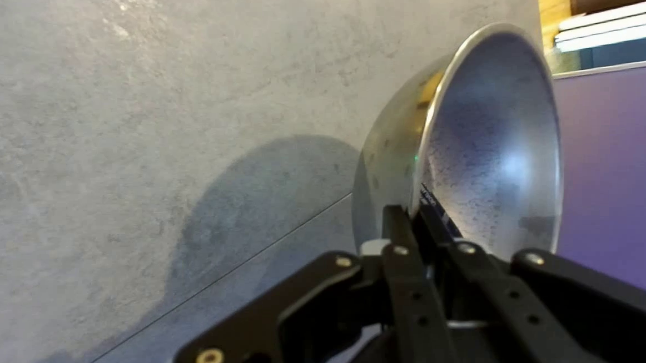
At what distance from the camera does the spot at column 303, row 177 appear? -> 0.299 m
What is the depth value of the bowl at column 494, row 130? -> 0.259 m
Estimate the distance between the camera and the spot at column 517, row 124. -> 0.257 m
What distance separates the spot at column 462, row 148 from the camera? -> 0.260 m
